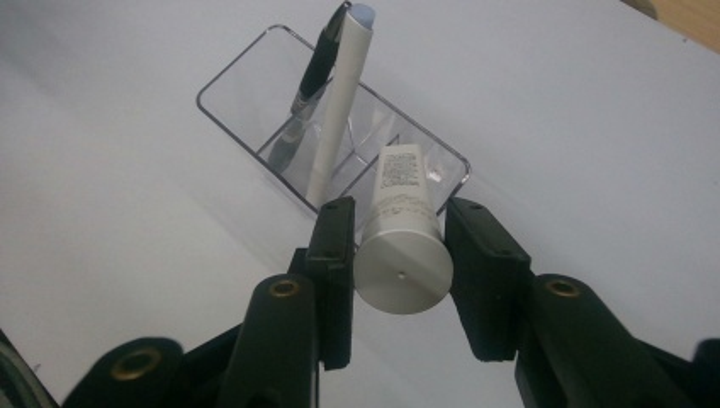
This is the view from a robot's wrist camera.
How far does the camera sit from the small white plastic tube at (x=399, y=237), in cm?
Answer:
Its depth is about 8.5 cm.
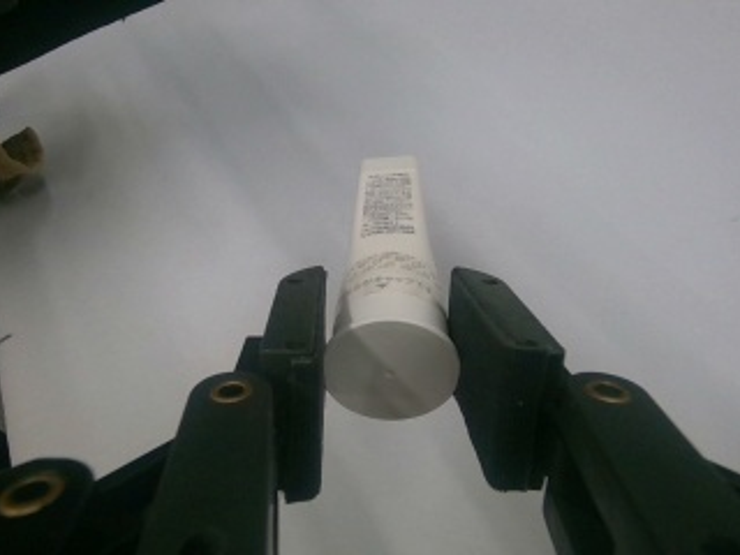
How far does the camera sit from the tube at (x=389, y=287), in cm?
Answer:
Its depth is about 9.3 cm.
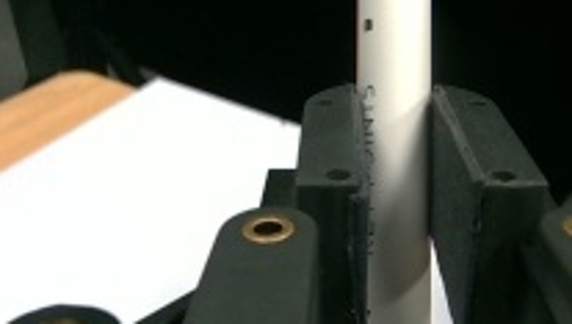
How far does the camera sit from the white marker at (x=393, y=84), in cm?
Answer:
Its depth is about 8.9 cm.
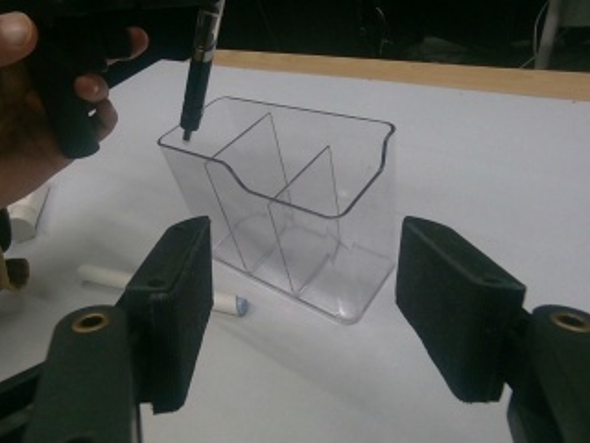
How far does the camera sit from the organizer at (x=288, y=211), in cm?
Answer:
Its depth is about 19.7 cm.
